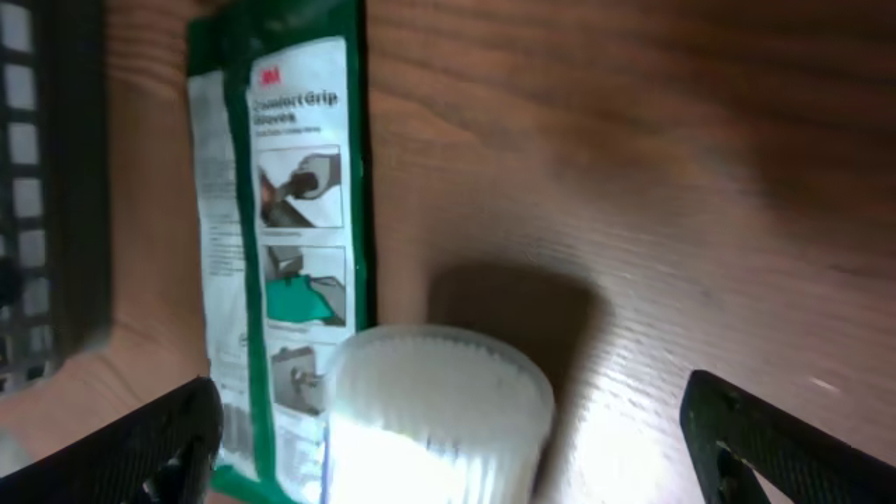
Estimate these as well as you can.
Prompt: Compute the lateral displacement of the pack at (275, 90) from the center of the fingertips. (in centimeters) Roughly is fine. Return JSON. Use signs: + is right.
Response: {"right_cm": -8}

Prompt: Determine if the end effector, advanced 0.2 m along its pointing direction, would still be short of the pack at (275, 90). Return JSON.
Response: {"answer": false}

